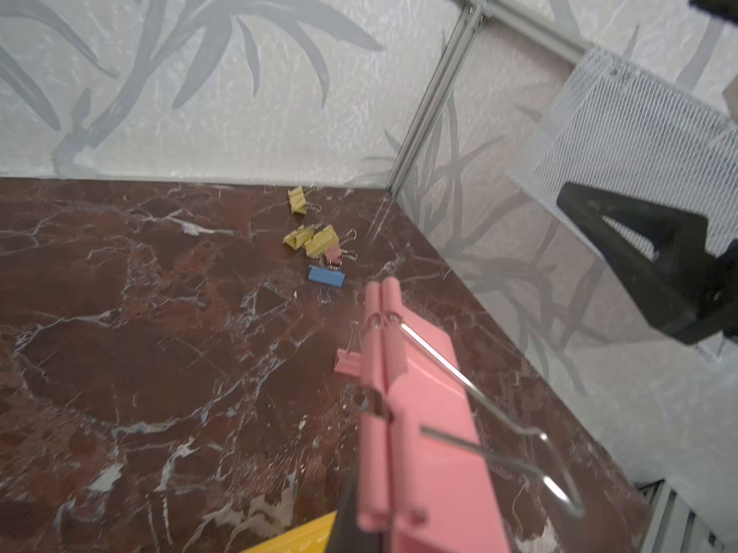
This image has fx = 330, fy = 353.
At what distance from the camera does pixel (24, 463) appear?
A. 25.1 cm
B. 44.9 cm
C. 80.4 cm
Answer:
A.
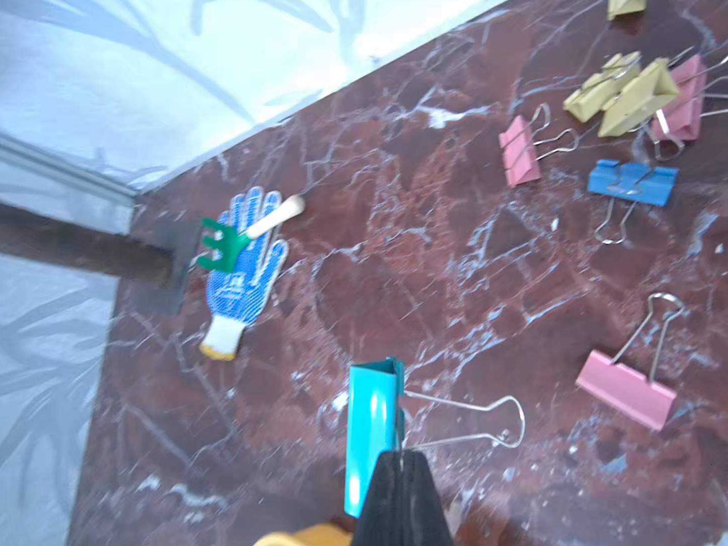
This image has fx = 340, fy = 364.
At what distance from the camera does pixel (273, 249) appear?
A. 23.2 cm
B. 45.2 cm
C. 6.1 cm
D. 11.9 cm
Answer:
B.
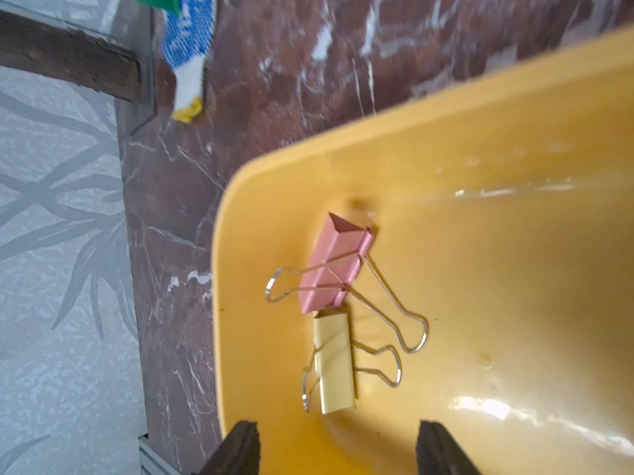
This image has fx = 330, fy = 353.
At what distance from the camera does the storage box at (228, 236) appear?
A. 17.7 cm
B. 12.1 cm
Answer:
A.
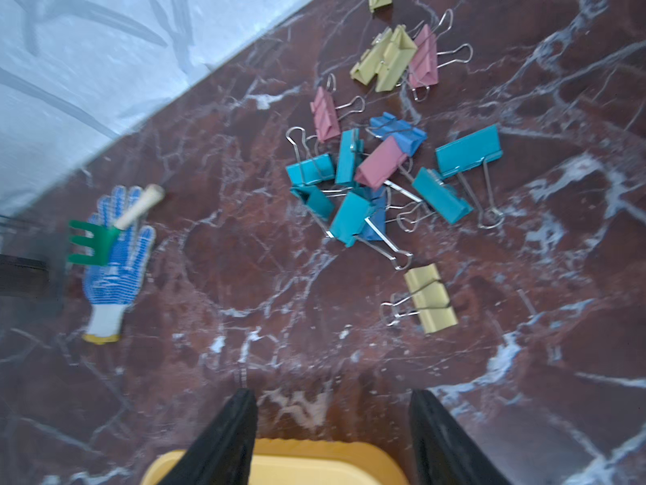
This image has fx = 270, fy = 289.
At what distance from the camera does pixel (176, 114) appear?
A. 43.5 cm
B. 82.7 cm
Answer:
A.
